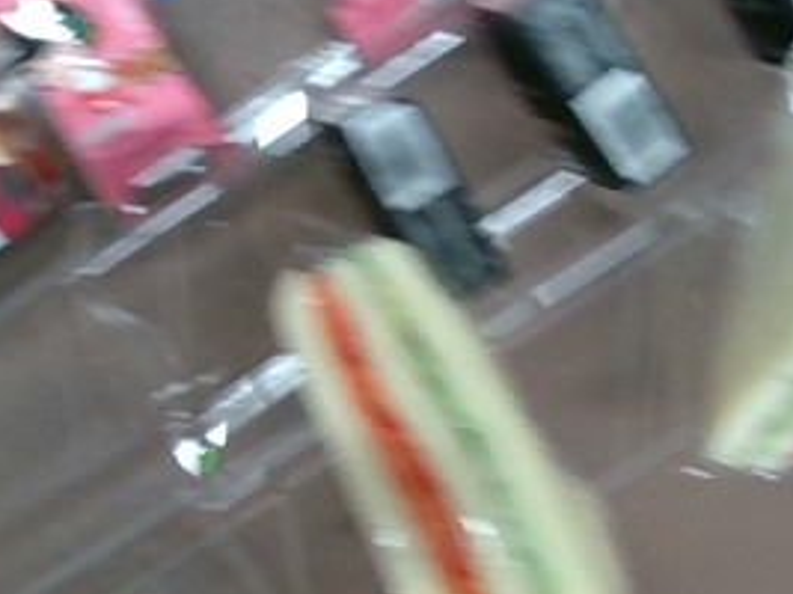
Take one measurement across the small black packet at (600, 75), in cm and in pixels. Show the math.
Physical size ≈ 3.4 cm
Edge pixels: (542, 115), (633, 54)
Size in pixels = √((633 − 542)² + (115 − 54)²) = 110 px
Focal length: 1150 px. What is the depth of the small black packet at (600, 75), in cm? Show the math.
Distance = focal length × physical size ÷ size in pixels = 1150 × 3.4 ÷ 110 = 35.5 cm
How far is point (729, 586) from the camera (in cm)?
57.8
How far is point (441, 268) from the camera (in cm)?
37.4
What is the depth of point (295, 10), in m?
0.482
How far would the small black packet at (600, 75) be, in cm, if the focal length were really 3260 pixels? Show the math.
Distance = focal length × physical size ÷ size in pixels = 3260 × 3.4 ÷ 110 = 100.8 cm
